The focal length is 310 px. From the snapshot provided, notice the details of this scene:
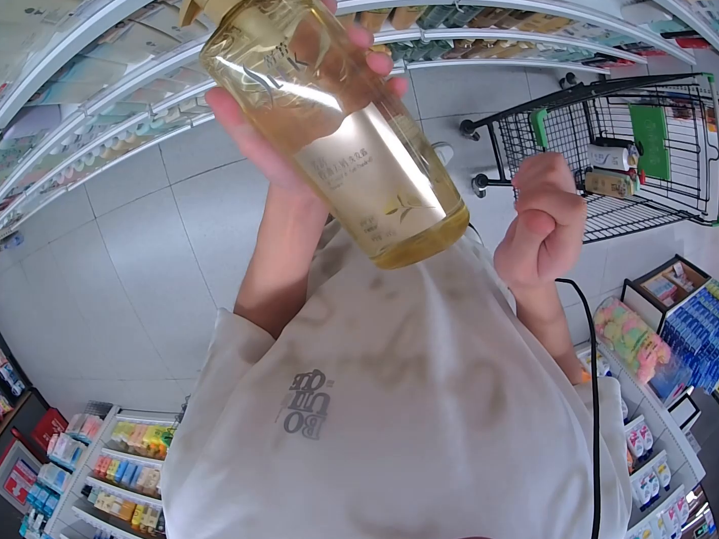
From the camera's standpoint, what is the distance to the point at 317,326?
10.99 inches

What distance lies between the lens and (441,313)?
0.258m

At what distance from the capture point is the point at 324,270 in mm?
374

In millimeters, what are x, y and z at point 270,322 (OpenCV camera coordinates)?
(-93, 56, 314)

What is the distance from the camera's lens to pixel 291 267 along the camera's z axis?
11.48 inches

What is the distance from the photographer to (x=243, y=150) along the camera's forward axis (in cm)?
19.6

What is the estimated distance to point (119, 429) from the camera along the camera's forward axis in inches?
77.58

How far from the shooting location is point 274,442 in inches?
7.25

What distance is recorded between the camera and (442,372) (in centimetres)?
21.0

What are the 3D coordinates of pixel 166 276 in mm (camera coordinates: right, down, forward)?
(-1063, 41, 1485)

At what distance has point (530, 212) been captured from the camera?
16.6 cm

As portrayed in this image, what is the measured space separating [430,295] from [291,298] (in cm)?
14.1

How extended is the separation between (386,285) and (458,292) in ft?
0.235

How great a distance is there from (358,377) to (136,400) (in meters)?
2.888

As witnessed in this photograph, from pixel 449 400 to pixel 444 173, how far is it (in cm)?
15.7

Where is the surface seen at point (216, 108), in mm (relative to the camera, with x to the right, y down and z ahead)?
(-83, -96, 153)

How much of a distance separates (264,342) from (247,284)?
2.57 inches
